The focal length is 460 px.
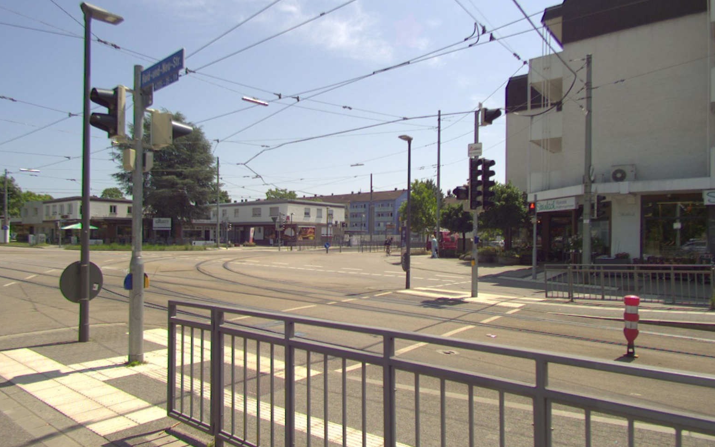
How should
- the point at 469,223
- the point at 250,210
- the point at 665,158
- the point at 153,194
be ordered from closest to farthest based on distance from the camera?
the point at 665,158, the point at 469,223, the point at 153,194, the point at 250,210

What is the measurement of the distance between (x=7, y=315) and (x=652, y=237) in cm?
2170

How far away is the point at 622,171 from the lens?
19.6m

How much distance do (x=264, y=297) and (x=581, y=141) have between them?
16.5 m

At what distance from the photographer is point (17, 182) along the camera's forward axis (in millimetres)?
69455

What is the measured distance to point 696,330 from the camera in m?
8.21

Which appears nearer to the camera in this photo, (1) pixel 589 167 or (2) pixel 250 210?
(1) pixel 589 167

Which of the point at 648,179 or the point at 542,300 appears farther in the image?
the point at 648,179

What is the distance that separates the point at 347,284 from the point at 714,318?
902 cm

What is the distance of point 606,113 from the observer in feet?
67.3

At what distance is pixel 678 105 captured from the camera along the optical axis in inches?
752

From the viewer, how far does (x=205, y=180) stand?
62747 millimetres

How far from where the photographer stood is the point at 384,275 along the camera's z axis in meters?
19.0

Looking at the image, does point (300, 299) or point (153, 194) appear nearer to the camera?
point (300, 299)

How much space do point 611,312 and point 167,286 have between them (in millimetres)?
11062

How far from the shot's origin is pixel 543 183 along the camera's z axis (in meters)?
23.0

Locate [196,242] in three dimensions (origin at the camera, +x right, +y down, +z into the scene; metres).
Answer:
(-20.65, 2.42, 57.83)

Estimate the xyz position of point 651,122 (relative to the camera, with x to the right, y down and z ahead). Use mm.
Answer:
(11786, -3961, 19571)

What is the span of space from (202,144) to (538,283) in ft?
187

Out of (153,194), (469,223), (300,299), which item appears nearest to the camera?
(300,299)

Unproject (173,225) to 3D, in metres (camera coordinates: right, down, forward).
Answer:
(-26.40, 0.27, 64.40)

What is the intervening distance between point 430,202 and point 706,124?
28.6m

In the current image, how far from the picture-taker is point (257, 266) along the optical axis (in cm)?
2283
